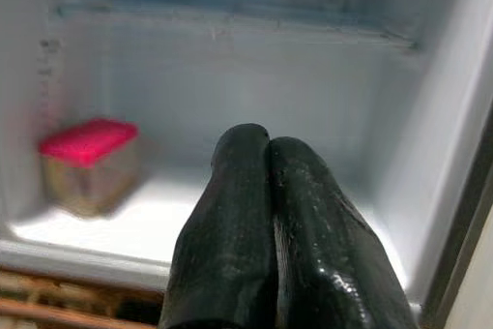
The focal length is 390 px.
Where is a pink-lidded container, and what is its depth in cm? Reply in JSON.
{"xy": [91, 160], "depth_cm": 34.4}
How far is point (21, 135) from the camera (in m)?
0.33
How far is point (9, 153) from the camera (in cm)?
32.0
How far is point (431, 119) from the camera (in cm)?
31.8
